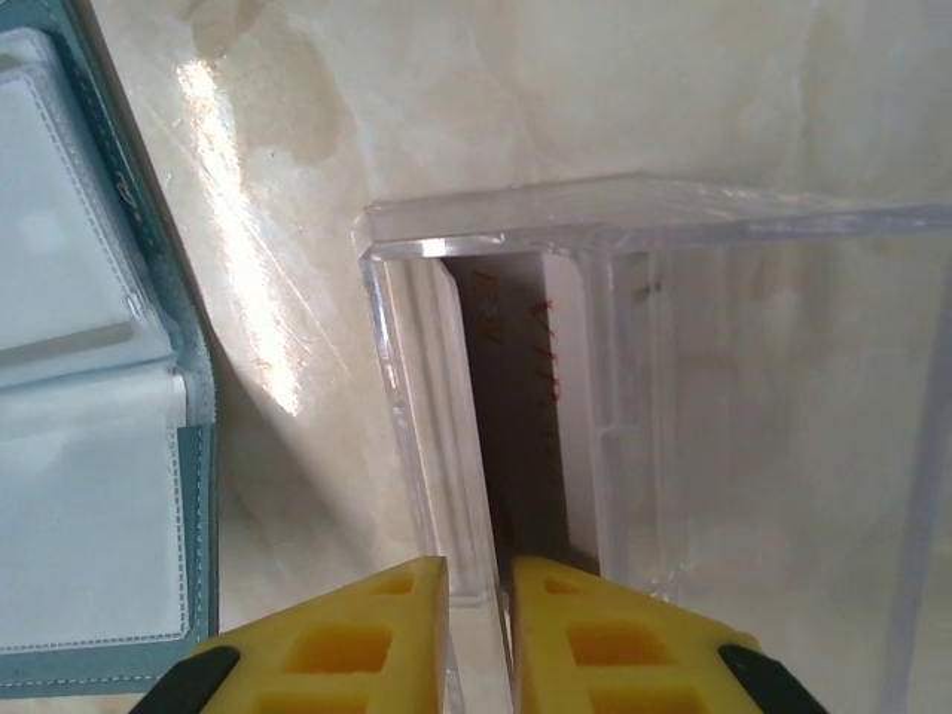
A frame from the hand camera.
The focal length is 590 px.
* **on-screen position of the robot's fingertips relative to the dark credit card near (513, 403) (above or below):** Below
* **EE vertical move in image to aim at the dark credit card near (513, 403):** Up
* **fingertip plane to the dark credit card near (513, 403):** 2.5 centimeters
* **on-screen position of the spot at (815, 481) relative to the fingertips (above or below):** Above
